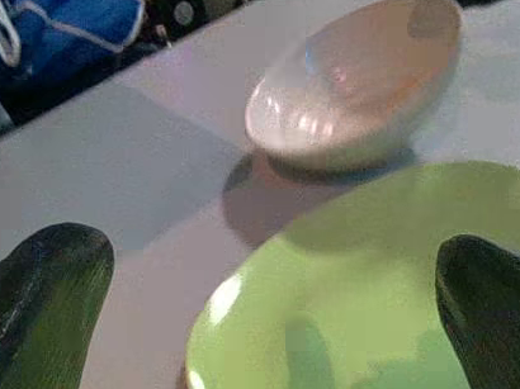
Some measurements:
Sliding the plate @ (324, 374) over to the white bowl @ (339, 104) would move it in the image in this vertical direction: up.
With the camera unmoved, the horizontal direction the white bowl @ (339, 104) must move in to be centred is left.
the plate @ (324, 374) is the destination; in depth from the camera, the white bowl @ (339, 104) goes closer
